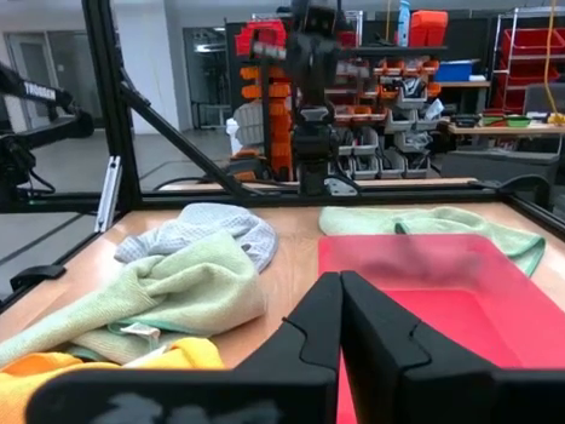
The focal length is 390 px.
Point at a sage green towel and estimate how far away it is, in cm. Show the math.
Position in the image: (341, 219)
Edges: (325, 207), (543, 252)
Span in pixels = √((543 - 325)² + (252 - 207)²) = 223 px
Physical span ≈ 32.8 cm
Depth = focal length × physical span / span in pixels = 390 × 32.8 / 223 = 57.4 cm
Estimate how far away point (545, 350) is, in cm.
30.9
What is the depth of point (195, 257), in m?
0.422
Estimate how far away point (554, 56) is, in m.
4.301
